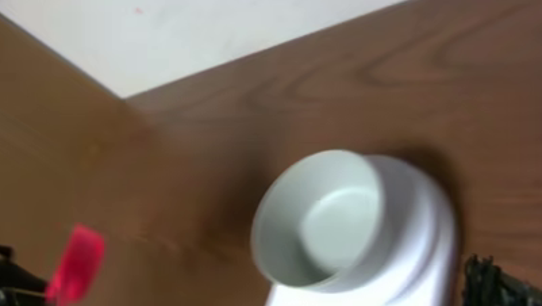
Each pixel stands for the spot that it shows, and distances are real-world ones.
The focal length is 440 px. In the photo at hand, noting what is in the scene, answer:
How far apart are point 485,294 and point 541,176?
0.30m

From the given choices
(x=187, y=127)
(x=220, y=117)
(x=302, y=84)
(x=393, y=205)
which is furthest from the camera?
(x=187, y=127)

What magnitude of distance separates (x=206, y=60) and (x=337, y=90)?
334 mm

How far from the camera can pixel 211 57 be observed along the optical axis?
2.587 feet

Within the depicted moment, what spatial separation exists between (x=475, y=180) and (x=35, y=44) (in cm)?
93.5

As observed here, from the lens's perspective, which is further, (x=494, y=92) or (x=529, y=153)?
(x=494, y=92)

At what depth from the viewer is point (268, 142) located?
1.922 feet

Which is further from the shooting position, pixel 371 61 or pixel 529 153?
pixel 371 61

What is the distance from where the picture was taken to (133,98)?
40.33 inches

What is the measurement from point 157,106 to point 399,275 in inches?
27.01

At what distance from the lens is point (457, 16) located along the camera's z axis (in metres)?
0.49

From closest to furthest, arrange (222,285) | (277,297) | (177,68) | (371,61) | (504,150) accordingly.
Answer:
1. (504,150)
2. (277,297)
3. (222,285)
4. (371,61)
5. (177,68)

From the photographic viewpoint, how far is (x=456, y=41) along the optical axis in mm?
470

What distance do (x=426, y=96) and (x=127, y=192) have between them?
0.54m

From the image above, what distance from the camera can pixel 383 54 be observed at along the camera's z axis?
20.89 inches

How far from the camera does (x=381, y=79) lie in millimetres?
510

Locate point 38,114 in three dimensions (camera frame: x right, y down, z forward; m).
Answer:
(-0.522, -0.087, 0.937)

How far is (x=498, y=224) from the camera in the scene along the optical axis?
345 mm

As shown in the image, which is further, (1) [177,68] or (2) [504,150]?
(1) [177,68]

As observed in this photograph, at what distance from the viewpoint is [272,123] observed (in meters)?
0.60

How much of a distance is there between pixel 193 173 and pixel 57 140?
0.48m

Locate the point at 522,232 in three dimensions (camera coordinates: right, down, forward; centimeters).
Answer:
(17.9, 5.7, 33.0)

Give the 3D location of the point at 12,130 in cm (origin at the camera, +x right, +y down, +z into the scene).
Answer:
(-56.0, -4.9, 89.8)
